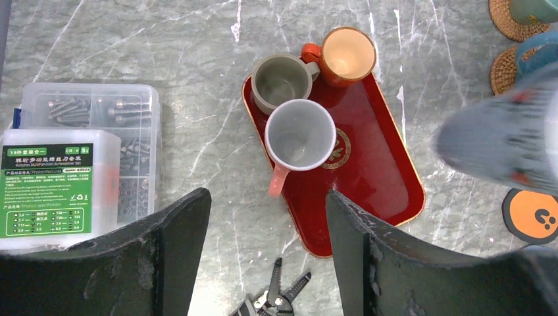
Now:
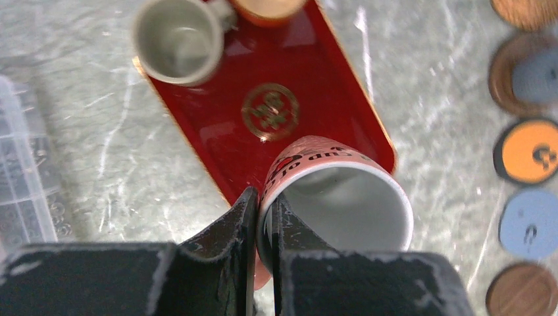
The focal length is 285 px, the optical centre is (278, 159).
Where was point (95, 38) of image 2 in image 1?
[213, 77]
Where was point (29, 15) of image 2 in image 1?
[174, 56]
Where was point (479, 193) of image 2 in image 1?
[491, 240]
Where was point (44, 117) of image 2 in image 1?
[162, 124]
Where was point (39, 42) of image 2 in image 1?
[175, 74]
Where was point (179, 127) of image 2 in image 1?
[261, 146]
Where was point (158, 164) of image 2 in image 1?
[237, 173]
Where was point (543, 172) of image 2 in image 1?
[545, 232]
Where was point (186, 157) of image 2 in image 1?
[260, 171]
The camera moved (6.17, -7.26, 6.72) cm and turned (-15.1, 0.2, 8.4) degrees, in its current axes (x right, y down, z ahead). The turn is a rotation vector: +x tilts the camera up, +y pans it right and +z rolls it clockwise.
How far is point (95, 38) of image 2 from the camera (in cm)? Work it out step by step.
Same point in image 1: (213, 77)
Lens distortion: small
Corrected for the turn = (213, 77) rotated by (15.1, -0.2, -8.4) degrees = (186, -1)
Shift in x = 186 - 95 = 91 px
Pixels from centre = 186 - 278 = -92 px
Depth = (focal length * move right - pixels from centre * move ahead) / shift = (285 * 6.17 - (-92) * 6.72) / 91 = (1758.45 - (-618.24)) / 91 = 2376.69 / 91 = 26.1 cm
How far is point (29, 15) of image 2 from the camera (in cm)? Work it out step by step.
Same point in image 1: (174, 56)
Lens distortion: small
Corrected for the turn = (174, 56) rotated by (15.1, -0.2, -8.4) degrees = (136, -20)
Shift in x = 136 - 29 = 107 px
Pixels from centre = 136 - 278 = -142 px
Depth = (focal length * move right - pixels from centre * move ahead) / shift = (285 * 6.17 - (-142) * 6.72) / 107 = (1758.45 - (-954.24)) / 107 = 2712.69 / 107 = 25.4 cm
